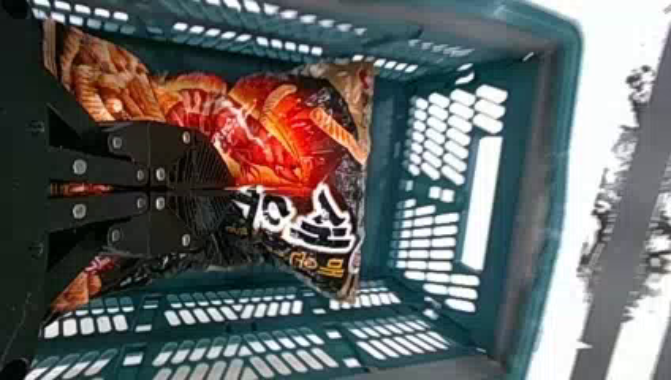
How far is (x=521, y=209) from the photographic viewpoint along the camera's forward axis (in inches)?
8.64

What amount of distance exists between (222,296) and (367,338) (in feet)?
0.416

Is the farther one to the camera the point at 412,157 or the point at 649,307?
the point at 649,307

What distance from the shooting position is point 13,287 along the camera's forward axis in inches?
3.31

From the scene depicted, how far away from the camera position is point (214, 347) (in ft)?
0.731

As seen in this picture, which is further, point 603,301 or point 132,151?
point 603,301

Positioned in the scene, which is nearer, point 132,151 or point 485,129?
point 132,151

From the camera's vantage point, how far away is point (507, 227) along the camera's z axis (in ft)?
0.754

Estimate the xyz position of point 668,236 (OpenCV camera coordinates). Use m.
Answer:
(1.892, 0.275, 1.936)

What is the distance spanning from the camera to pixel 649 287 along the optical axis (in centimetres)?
196.6

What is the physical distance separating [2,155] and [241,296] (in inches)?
9.28

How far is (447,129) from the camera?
0.288m

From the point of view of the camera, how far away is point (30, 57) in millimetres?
90

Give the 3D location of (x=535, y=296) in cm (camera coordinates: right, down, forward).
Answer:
(12.2, 6.6, 20.7)

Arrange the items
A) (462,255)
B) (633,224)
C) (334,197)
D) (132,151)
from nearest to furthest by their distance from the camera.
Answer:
1. (132,151)
2. (334,197)
3. (462,255)
4. (633,224)

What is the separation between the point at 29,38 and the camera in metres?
0.091

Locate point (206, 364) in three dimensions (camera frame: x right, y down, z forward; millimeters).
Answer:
(-78, 107, 207)

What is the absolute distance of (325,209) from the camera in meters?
0.231

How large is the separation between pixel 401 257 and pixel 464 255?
82 millimetres

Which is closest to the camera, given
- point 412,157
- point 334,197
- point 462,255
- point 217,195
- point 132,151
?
point 132,151

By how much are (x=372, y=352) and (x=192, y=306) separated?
14.4 centimetres

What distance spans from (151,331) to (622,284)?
241.5 cm

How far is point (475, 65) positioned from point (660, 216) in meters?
2.369
